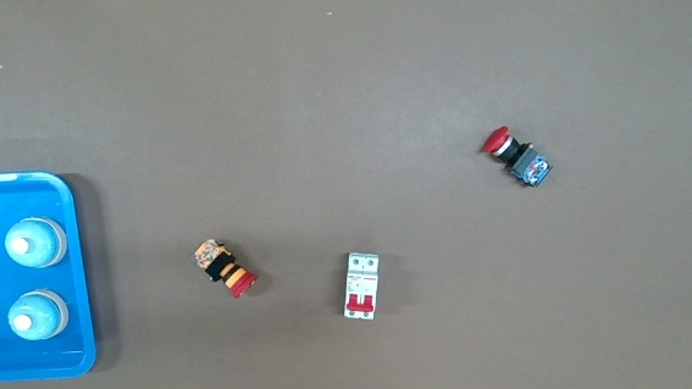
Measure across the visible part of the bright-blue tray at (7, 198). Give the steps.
Actual span ≈ 26.5 cm
Edges: (33, 172), (33, 378)
Apparent span = 378 - 172 = 206 px
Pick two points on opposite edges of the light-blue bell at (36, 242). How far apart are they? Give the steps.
Actual span ≈ 5.7 cm
Edges: (36, 218), (36, 266)
Apparent span = 266 - 218 = 48 px
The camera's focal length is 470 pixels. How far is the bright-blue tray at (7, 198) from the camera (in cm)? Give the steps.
Depth = focal length × actual span / apparent span = 470 × 26.5 / 206 = 60.5 cm
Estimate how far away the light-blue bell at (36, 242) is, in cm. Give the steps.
Depth = focal length × actual span / apparent span = 470 × 5.7 / 48 = 55.8 cm
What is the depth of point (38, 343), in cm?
62.5
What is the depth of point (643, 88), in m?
0.571
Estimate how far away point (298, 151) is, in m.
0.585
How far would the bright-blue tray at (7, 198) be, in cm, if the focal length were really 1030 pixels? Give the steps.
Depth = focal length × actual span / apparent span = 1030 × 26.5 / 206 = 132.5 cm
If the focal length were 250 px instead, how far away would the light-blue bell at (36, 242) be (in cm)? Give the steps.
Depth = focal length × actual span / apparent span = 250 × 5.7 / 48 = 29.7 cm
